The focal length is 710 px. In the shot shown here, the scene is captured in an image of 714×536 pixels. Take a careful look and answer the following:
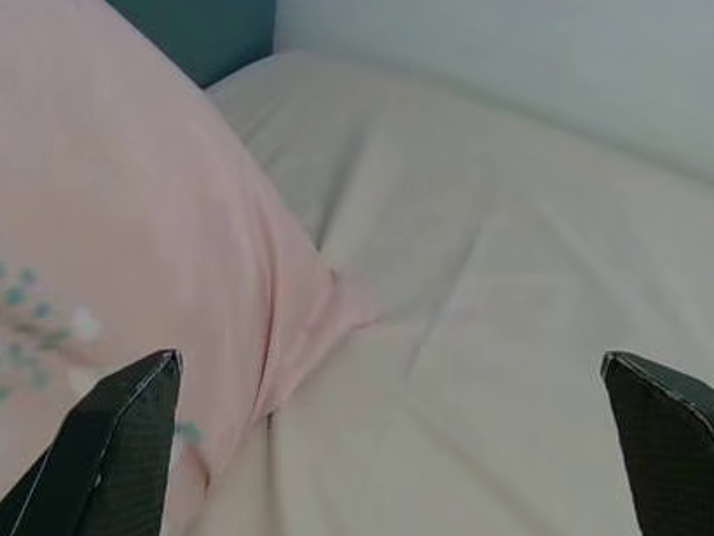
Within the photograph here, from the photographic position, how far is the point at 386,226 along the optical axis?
65.6cm

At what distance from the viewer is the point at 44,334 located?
30.6cm

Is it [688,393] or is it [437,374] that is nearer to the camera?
[688,393]

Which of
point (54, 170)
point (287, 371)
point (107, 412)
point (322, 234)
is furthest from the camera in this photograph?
point (322, 234)

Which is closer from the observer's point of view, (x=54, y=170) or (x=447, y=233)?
(x=54, y=170)

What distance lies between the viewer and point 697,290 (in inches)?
25.45

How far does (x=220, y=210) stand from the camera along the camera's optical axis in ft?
1.394

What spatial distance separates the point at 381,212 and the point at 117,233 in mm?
354

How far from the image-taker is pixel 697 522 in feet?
0.280

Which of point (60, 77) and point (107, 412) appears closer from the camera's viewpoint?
point (107, 412)

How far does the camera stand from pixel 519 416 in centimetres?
51.0

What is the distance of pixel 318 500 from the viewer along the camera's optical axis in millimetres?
429

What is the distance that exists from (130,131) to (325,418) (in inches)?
8.90

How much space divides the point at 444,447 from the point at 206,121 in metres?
0.264

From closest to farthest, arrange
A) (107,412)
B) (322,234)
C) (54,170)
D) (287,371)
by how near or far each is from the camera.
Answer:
(107,412) → (54,170) → (287,371) → (322,234)

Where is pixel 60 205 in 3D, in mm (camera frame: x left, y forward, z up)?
(135, 319, 28)

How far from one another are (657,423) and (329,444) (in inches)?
15.02

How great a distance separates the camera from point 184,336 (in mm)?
385

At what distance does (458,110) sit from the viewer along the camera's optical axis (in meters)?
0.828

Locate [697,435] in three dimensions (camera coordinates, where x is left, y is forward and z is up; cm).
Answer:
(-4.1, 8.6, -2.0)

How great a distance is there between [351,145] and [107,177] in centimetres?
43.1

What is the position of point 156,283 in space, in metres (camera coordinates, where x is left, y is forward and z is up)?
(0.106, 0.372, -0.008)

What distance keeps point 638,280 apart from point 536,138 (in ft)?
0.771
